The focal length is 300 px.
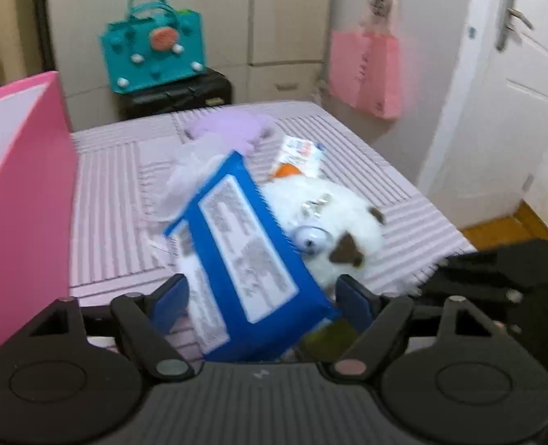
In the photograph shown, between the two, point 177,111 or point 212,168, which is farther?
point 177,111

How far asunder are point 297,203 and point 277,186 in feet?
0.069

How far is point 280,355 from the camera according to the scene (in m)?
0.132

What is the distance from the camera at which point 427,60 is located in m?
0.707

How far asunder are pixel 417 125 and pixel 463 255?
2.661ft

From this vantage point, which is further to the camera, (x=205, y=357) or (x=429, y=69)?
(x=429, y=69)

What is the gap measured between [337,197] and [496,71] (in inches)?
36.18

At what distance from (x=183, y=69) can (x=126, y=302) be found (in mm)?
876

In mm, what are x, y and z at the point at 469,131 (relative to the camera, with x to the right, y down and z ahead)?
(636, -283, 802)

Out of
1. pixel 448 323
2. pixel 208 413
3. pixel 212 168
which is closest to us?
pixel 208 413

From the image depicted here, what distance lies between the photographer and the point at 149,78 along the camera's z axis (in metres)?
0.760

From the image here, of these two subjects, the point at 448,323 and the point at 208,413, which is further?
the point at 448,323

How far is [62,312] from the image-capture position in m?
0.080

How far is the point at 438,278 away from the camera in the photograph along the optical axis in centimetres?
16.1

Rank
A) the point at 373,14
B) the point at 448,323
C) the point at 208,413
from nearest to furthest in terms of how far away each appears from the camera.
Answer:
the point at 208,413
the point at 448,323
the point at 373,14

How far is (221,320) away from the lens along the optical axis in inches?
6.01

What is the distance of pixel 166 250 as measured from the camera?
21.8 centimetres

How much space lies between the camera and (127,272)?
19.9 centimetres

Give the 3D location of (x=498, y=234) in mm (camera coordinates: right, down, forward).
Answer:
(1153, 76, 1243)

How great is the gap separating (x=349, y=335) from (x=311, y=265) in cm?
5.6

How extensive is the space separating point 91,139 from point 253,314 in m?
0.322

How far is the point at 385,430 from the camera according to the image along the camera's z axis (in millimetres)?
39

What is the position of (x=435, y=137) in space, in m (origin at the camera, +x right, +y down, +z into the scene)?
(0.479, -0.244, 0.782)
